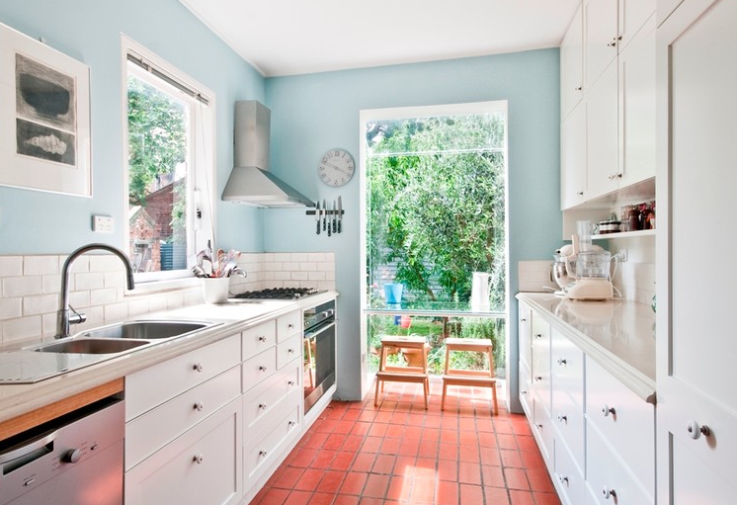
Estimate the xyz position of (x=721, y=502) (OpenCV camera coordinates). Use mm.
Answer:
(667, 471, 741)

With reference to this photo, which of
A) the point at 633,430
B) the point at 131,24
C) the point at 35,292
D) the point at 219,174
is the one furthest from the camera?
the point at 219,174

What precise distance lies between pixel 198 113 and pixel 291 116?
90 centimetres

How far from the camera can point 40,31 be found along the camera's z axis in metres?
1.68

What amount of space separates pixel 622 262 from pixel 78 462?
9.66 feet

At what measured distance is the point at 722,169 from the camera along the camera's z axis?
2.41 feet

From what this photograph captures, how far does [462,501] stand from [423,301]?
1621 mm

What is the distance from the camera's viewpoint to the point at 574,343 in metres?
1.65

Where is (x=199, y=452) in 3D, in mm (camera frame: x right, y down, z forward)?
(-663, 785, 1632)

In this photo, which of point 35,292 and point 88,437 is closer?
point 88,437

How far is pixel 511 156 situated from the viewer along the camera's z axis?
3141 millimetres

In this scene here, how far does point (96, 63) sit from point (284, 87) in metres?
1.80

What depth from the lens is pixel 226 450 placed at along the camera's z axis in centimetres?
183

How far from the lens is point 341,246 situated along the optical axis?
3438 millimetres

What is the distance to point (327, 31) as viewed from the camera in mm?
2856

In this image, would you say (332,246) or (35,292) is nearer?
(35,292)

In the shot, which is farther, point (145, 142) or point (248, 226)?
point (248, 226)

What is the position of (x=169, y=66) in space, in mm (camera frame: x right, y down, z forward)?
(-1172, -1099, 2441)

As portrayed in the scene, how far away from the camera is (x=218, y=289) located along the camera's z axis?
2594mm

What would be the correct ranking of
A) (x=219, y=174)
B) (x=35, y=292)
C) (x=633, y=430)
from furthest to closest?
(x=219, y=174) > (x=35, y=292) > (x=633, y=430)

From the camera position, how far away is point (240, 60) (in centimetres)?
322

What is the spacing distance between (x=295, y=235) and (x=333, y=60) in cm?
147

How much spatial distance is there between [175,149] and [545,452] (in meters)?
2.90
